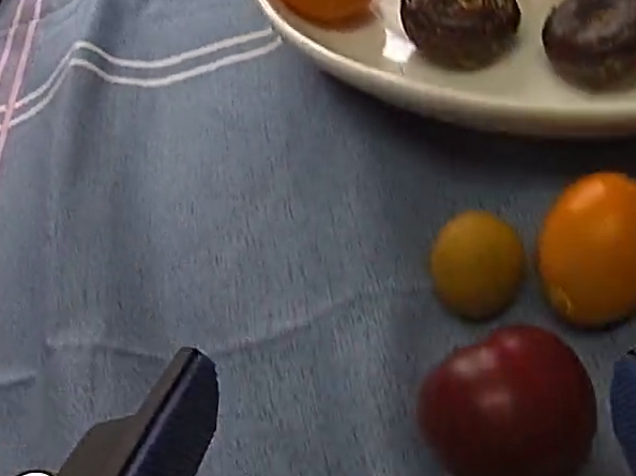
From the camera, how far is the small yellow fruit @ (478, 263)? 16.6cm or so.
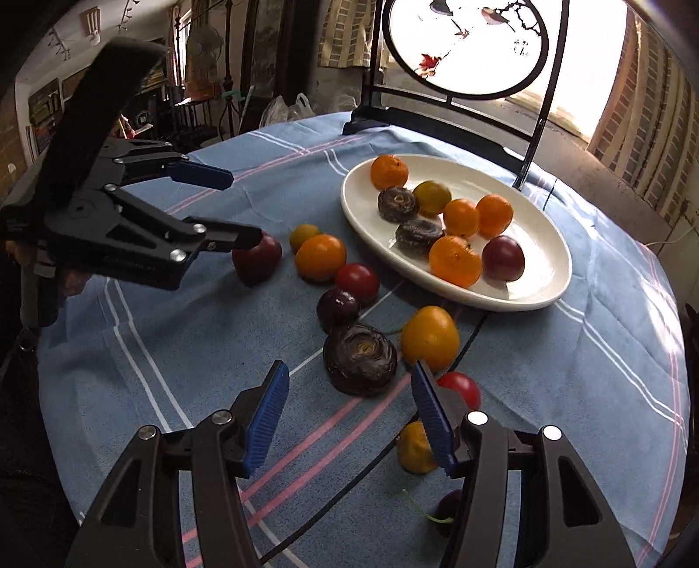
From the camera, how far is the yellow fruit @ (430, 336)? 15.0cm or so.
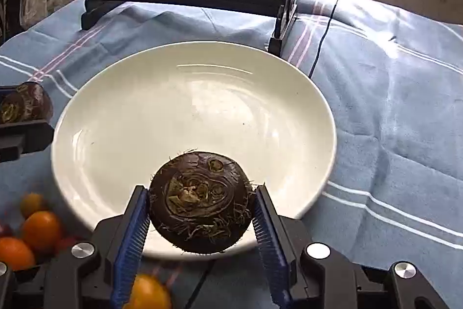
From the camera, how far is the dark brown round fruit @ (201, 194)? 10.9cm or so.
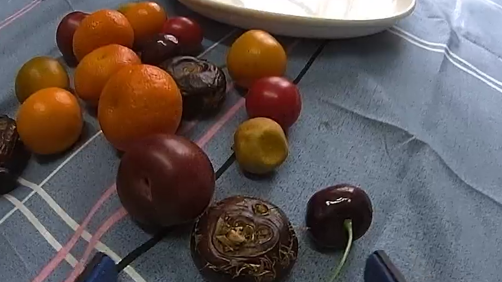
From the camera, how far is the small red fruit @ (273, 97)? 17.1cm or so.
